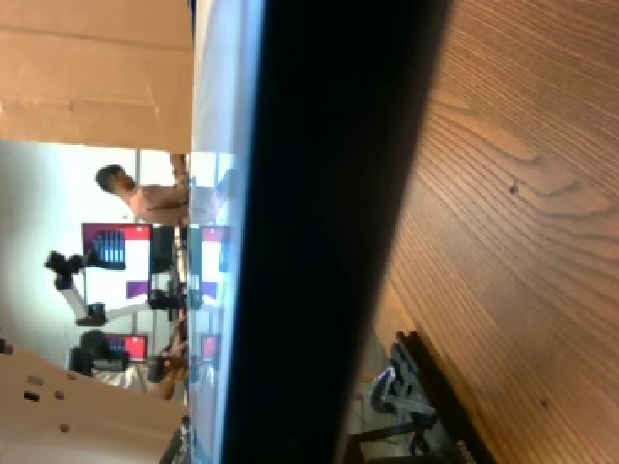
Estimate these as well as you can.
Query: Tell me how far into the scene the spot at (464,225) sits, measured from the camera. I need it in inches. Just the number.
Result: 18
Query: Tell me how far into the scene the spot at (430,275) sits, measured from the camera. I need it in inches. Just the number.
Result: 20
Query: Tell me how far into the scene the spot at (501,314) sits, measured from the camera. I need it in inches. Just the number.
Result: 16
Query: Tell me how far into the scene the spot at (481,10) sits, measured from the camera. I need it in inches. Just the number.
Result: 18
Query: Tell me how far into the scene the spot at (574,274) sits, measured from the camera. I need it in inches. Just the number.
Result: 14
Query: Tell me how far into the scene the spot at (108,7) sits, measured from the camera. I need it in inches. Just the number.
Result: 30
